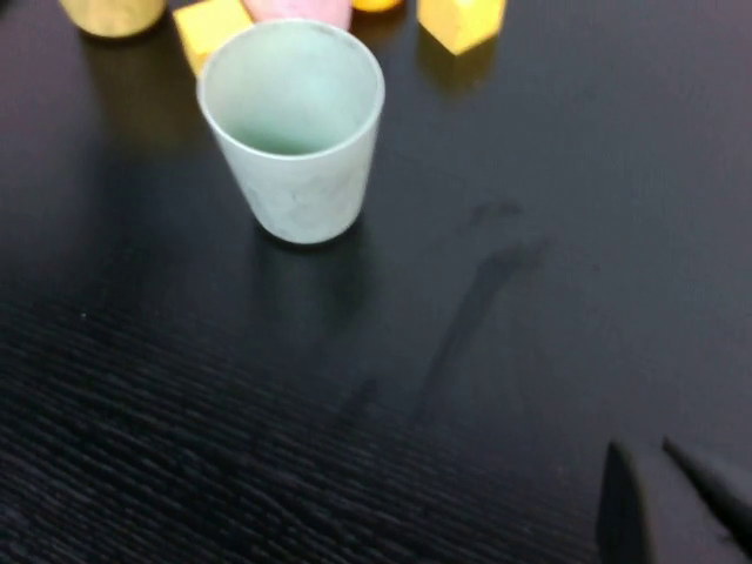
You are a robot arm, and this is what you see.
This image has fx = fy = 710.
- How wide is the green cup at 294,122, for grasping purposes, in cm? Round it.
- About 8 cm
